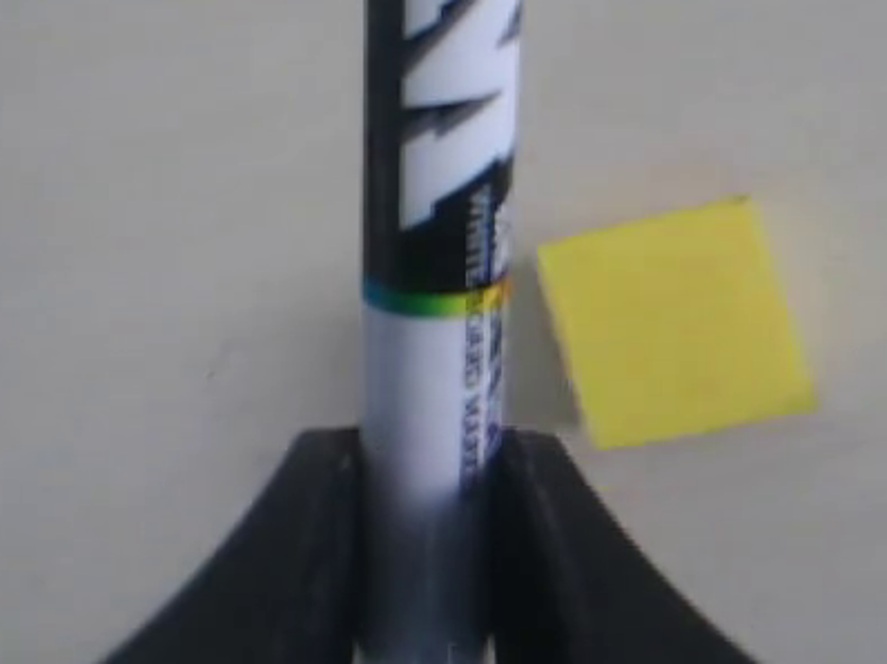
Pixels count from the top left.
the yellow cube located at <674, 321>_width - 6.1 cm
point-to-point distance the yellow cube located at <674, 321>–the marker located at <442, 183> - 21.7 cm
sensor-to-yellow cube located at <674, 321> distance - 29.5 cm
